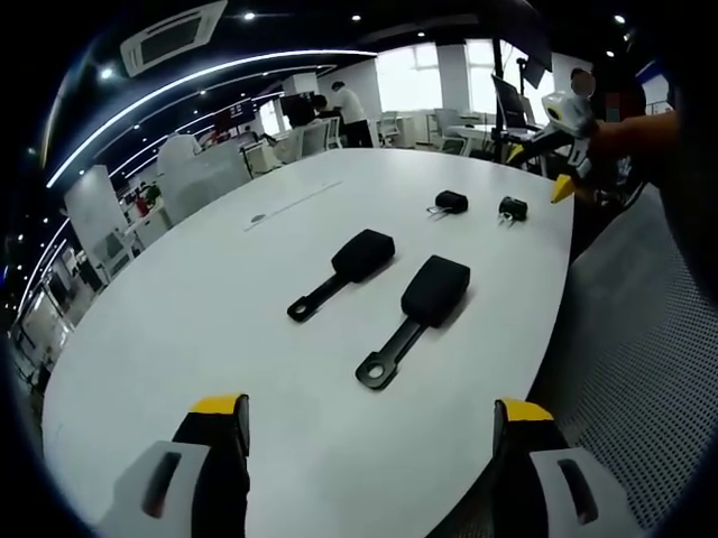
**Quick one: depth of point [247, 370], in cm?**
~21.0 cm

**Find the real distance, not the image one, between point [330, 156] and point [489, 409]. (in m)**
~0.977 m

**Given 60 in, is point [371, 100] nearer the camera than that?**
no

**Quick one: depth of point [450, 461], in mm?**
~132 mm

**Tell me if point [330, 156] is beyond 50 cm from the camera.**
yes

